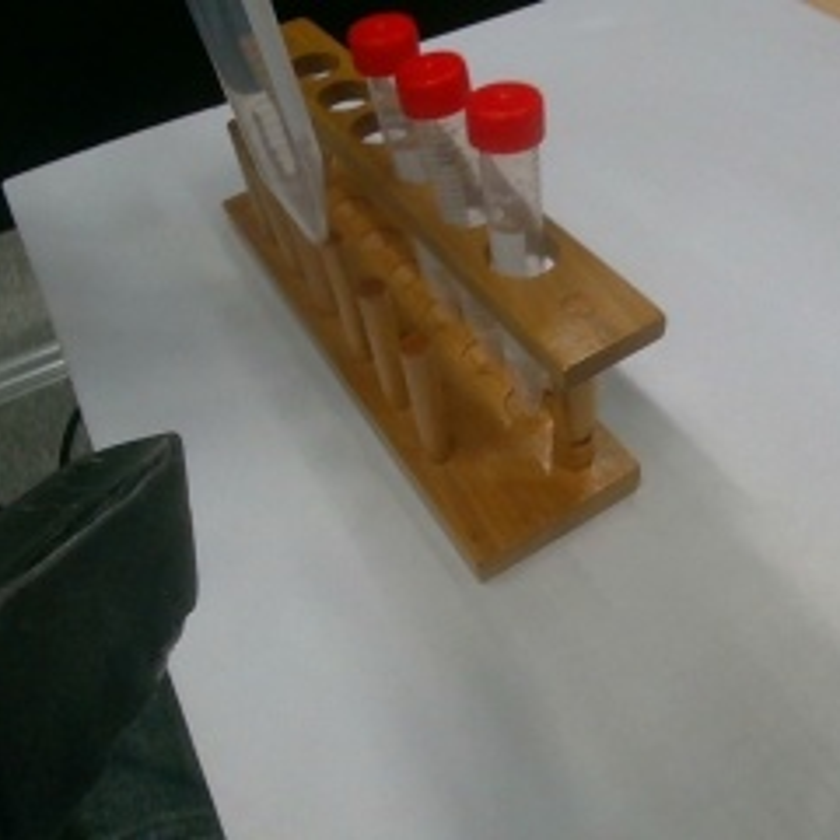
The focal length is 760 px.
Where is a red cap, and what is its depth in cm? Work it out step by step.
Pixel: (432, 78)
Edge pixels: (397, 85), (467, 85)
Size in the image = 467 - 397 = 70 px
Physical size ≈ 1.9 cm
Distance = focal length * physical size / size in the image = 760 * 1.9 / 70 = 20.6 cm
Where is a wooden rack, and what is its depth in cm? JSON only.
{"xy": [519, 467], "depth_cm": 26.5}
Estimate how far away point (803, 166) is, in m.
0.393
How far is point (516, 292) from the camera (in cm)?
21.9
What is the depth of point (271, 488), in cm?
28.4
